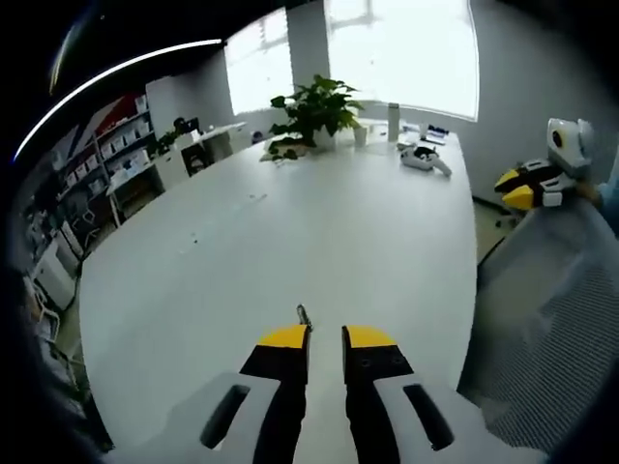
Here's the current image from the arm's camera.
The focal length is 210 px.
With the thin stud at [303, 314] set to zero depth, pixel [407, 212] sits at 22.6 cm.
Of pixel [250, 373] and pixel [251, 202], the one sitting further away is pixel [251, 202].
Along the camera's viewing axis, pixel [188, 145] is 217.5 cm out.
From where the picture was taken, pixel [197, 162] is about 325.1 cm away.
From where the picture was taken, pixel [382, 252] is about 36.9 cm away.
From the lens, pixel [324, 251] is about 38.4 cm away.
